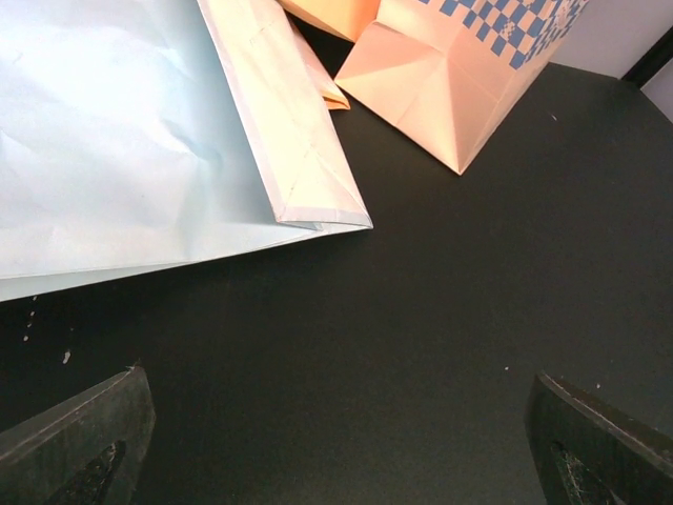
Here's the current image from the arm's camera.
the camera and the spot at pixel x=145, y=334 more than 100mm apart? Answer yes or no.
yes
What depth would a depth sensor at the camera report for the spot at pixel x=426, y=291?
Estimated at 290mm.
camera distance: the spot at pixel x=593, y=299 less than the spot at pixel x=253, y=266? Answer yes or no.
no
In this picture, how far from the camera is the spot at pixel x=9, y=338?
It's roughly 190mm from the lens.
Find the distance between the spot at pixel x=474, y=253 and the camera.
I'd say 330mm.
